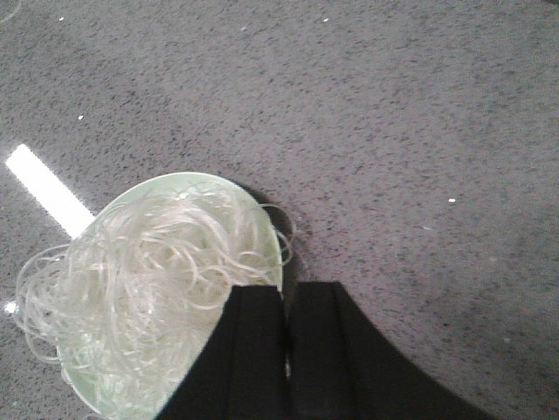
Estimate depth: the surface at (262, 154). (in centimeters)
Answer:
35.7 cm.
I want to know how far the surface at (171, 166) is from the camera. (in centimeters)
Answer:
37.9 cm.
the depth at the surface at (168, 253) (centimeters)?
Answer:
28.4 cm.
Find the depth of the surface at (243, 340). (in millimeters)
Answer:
86 mm.
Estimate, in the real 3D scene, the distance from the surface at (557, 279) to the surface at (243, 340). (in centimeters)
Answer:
25.7 cm.
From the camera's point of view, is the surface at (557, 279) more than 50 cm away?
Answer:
Nope.
